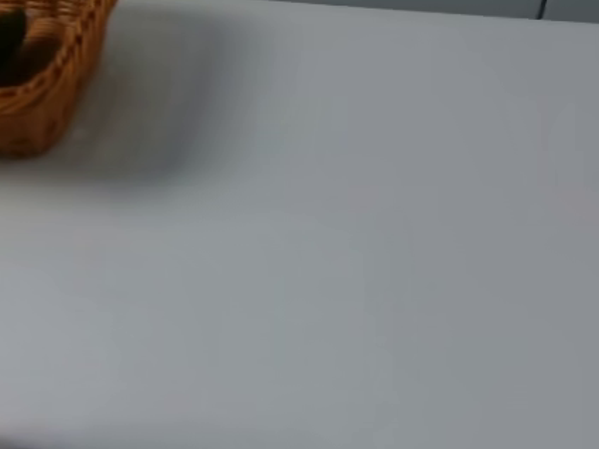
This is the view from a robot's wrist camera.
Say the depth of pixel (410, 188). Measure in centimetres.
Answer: About 52.1 cm
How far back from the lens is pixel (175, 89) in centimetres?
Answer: About 58.9 cm
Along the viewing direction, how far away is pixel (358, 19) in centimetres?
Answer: About 64.3 cm
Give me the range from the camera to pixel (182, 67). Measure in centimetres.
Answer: About 60.6 cm
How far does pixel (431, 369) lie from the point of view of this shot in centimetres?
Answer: About 43.2 cm
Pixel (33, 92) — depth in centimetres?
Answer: About 48.9 cm
